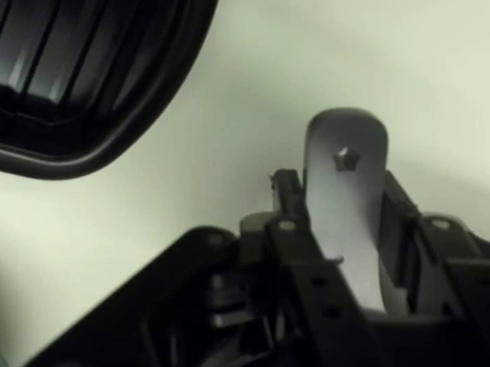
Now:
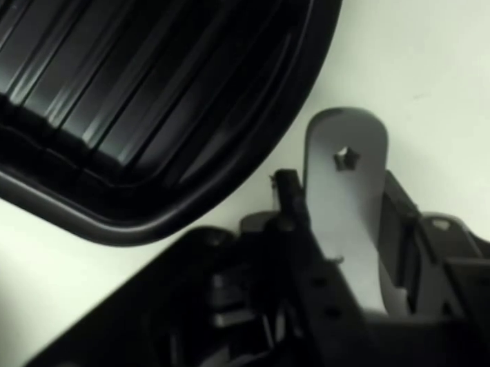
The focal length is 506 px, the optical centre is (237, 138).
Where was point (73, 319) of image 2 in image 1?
[46, 250]
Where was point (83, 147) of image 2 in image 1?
[11, 93]
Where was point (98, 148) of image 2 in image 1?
[27, 91]
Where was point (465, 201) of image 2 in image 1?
[382, 74]
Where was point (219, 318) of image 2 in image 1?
on the gripper
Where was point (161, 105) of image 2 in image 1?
[79, 37]
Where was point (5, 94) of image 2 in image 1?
out of view
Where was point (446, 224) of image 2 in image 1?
on the gripper
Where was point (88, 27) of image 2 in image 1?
out of view
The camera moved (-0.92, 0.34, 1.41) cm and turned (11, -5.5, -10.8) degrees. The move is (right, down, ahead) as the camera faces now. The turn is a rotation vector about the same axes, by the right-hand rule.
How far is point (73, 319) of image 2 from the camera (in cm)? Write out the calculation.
Match in image 1: (46, 250)
Lens distortion: small
With the camera's turn undone = (46, 250) rotated by (-11, 5.5, 10.8) degrees = (64, 316)
Parallax in x = 64 - 73 = -9 px, too small to triangulate
Depth: about 24.9 cm
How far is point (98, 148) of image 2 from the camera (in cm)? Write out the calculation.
Match in image 1: (27, 91)
Lens distortion: small
With the camera's turn undone = (27, 91) rotated by (-11, 5.5, 10.8) degrees = (86, 155)
Parallax in x = 86 - 98 = -12 px
Pixels from centre = 86 - 237 = -151 px
Depth = (focal length * move right - pixels from centre * move ahead) / parallax = (506 * (-0.92) - (-151) * 1.41) / (-12) = (-465.52 - (-212.91)) / (-12) = -252.61 / (-12) = 21.1 cm
